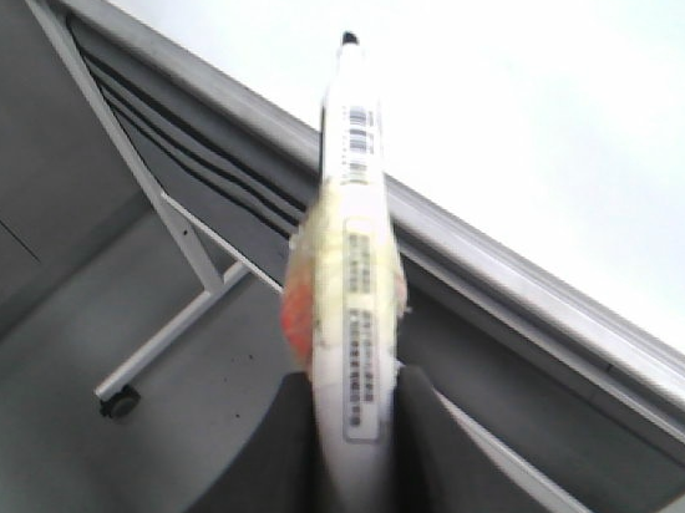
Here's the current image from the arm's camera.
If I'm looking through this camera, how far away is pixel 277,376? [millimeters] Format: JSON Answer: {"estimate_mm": 1183}
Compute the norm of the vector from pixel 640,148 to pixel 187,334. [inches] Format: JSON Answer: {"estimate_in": 44.3}
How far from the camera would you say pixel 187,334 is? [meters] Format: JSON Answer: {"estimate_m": 1.260}
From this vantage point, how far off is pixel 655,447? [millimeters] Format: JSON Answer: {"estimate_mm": 395}
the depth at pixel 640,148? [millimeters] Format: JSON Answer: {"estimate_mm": 243}
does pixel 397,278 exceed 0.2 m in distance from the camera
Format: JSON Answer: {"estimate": false}
